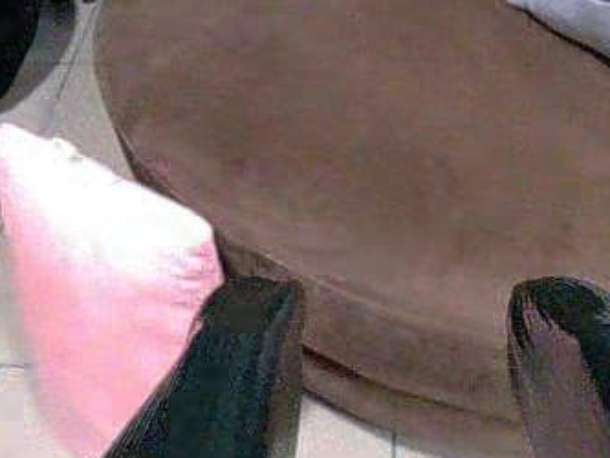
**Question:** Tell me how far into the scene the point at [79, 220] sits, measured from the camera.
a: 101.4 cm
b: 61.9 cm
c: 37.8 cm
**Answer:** b

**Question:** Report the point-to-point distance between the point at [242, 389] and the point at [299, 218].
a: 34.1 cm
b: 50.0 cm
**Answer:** b

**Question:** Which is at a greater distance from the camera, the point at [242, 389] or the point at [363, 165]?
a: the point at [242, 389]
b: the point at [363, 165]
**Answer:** b

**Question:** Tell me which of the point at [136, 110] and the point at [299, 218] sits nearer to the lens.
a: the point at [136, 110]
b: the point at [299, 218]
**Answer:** b

